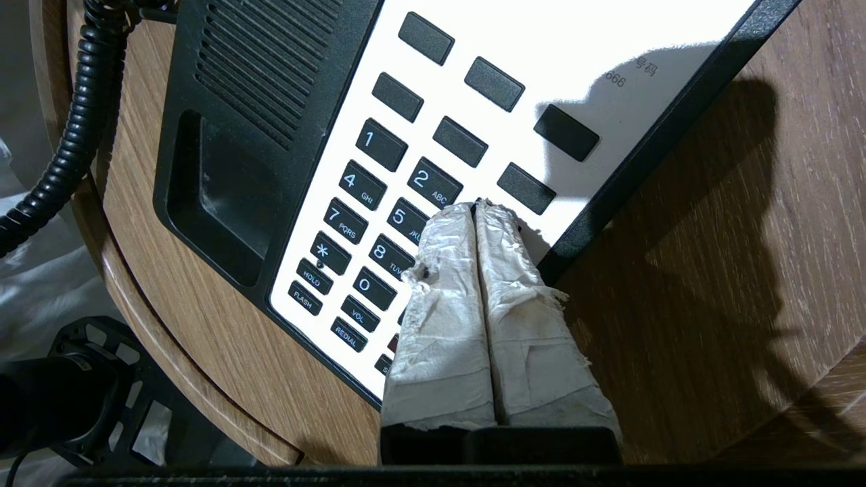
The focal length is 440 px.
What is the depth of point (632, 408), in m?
0.161
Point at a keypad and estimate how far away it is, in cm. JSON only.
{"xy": [431, 181], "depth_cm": 12.1}
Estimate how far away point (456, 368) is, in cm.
7.6
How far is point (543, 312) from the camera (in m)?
0.086
